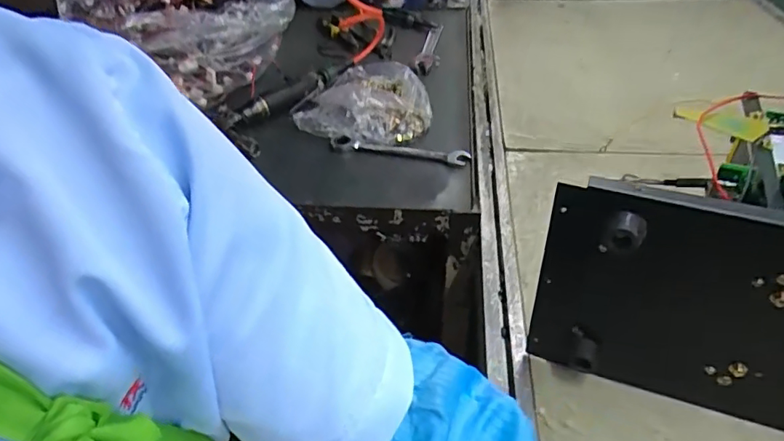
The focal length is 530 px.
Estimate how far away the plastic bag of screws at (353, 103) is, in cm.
86.0
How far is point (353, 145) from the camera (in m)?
0.762
